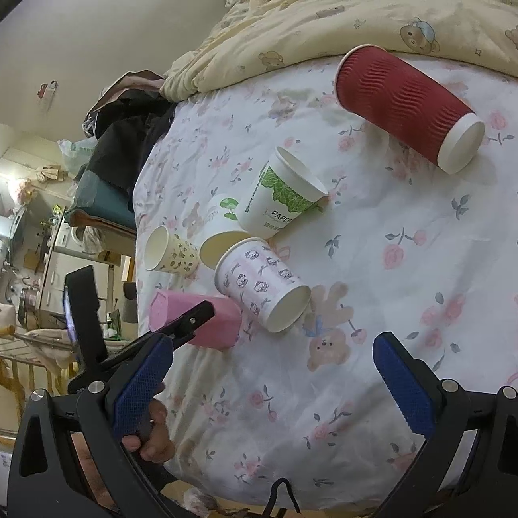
Q: If the pink cup located at (219, 333) is ranked as more distant from the camera than the red ribbed cup located at (378, 87), is that ranking wrong or correct?
[a] correct
[b] wrong
A: a
Q: For someone opposite the camera, to bring the green-print cup located at (285, 187) closer to the red ribbed cup located at (378, 87), should I say move it to your right or left?
[a] left
[b] right
A: a
Q: If the red ribbed cup located at (378, 87) and the pink cup located at (219, 333) were packed in a box in reverse order from how the photo shows them, which side would the red ribbed cup located at (378, 87) be on, left or right?
[a] left
[b] right
A: a
Q: Flicking between left and right images of a stereo camera here, which would appear to jump less: the red ribbed cup located at (378, 87) or the pink cup located at (219, 333)?
[a] the pink cup
[b] the red ribbed cup
A: a
